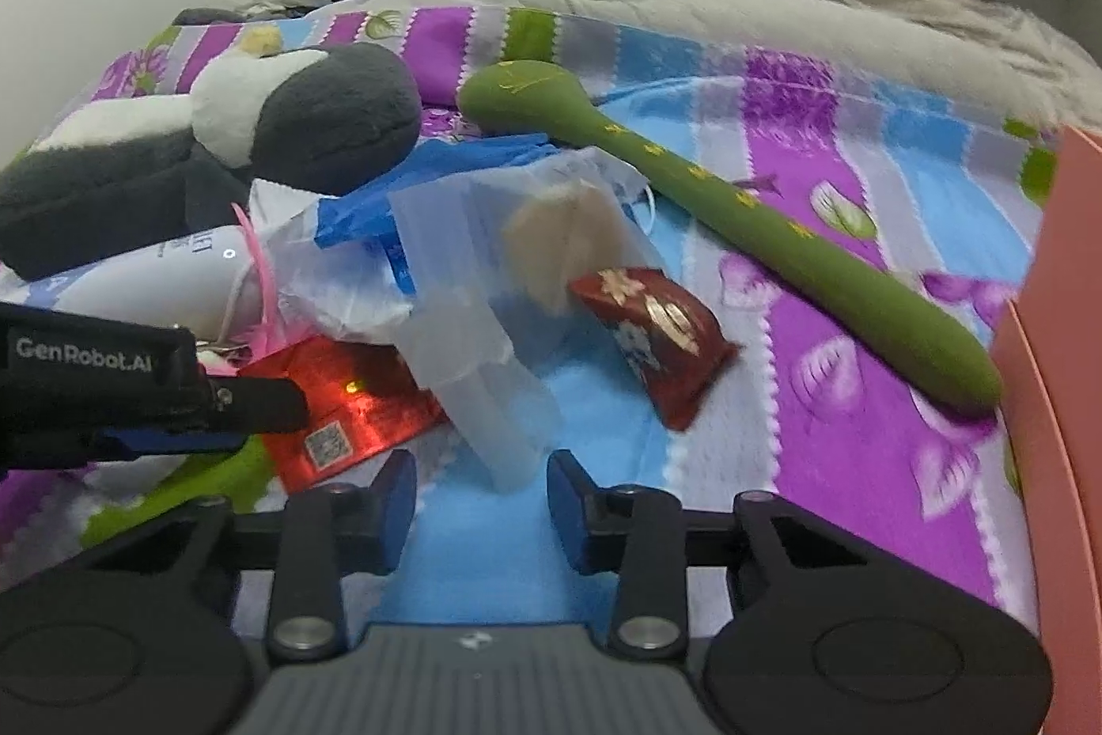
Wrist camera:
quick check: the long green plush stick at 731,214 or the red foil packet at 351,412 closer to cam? The red foil packet is in front.
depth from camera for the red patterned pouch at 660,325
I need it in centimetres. That's 19.8cm.
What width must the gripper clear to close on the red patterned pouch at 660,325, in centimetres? 3.5cm or so.
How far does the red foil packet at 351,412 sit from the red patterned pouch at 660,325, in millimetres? Roughly 115mm in a straight line.
